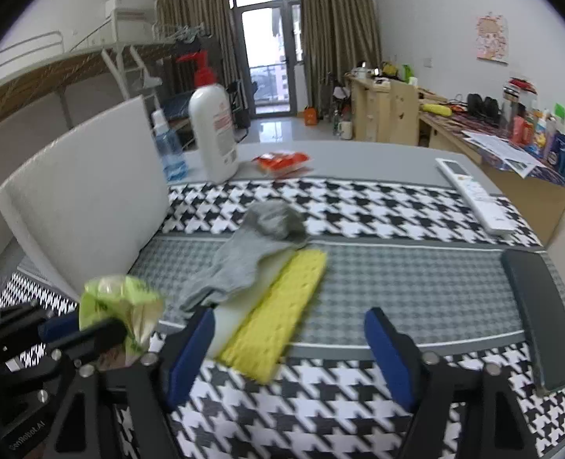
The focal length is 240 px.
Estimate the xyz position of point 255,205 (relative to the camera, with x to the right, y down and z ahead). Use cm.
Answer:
(-2.3, -2.0, 20.1)

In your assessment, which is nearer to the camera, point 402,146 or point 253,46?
point 402,146

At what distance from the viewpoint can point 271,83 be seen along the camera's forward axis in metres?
3.339

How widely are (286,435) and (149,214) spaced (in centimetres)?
26.0

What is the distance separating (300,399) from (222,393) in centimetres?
5.1

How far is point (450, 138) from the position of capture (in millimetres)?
552

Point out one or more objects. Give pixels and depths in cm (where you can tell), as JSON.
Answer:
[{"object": "orange packet", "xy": [283, 161], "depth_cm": 32.8}, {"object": "table", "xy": [367, 155], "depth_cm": 38.1}, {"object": "grey sock", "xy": [245, 262], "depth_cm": 18.8}, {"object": "white box", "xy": [92, 198], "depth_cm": 17.1}, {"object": "dark phone", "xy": [536, 313]}, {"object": "remote control", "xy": [473, 192], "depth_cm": 24.6}]

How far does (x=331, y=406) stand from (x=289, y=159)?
29.8cm

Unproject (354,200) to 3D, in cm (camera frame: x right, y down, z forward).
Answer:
(8.6, -3.6, 28.1)

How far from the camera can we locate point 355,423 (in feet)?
0.343

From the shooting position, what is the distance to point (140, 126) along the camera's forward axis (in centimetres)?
21.5

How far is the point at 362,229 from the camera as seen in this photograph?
9.39 inches

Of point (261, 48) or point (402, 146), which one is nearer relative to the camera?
point (402, 146)

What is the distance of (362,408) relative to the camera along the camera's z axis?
111 millimetres

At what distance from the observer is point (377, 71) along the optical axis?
2162mm

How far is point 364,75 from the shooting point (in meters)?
2.115

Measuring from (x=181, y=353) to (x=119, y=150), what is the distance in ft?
0.708
